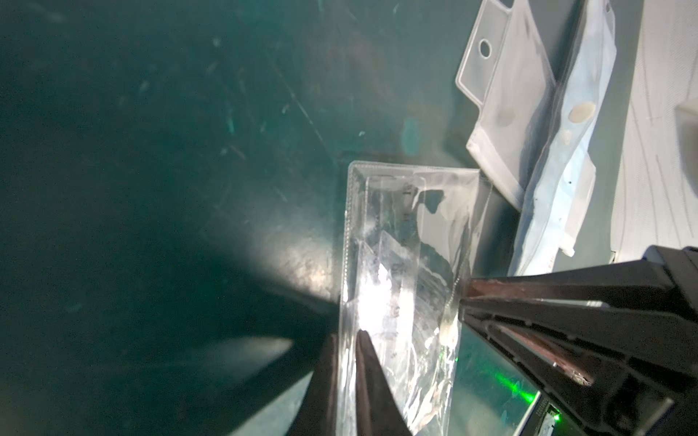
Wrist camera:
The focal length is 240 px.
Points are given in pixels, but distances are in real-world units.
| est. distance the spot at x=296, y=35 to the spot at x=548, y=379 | 6.4 in |
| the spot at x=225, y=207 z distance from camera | 2.6 in |
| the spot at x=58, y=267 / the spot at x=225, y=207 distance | 1.3 in |
